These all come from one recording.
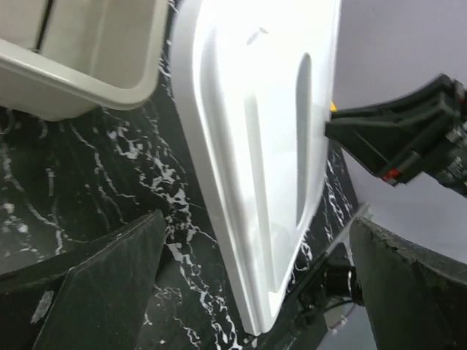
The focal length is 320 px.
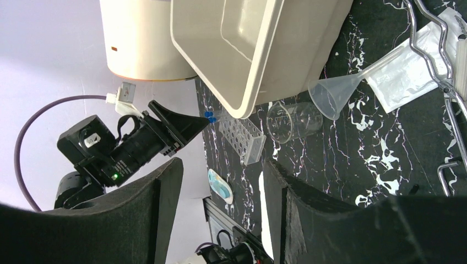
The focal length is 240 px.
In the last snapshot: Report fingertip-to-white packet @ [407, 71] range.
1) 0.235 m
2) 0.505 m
1
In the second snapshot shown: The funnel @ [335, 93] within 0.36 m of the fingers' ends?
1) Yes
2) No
1
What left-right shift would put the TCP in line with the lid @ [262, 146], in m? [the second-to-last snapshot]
right 0.004 m
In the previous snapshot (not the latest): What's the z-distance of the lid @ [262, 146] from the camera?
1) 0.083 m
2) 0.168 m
2
